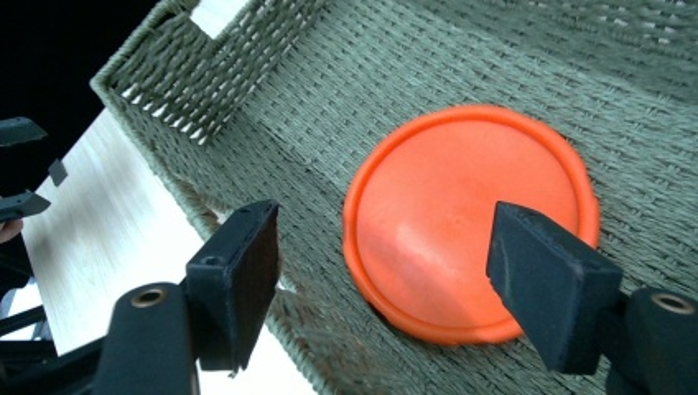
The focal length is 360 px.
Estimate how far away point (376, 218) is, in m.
0.24
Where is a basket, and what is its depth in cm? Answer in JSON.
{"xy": [255, 111], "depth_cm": 35.1}
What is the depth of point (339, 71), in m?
0.33
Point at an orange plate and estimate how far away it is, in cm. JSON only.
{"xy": [471, 155], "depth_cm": 23.5}
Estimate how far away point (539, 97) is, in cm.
24.2
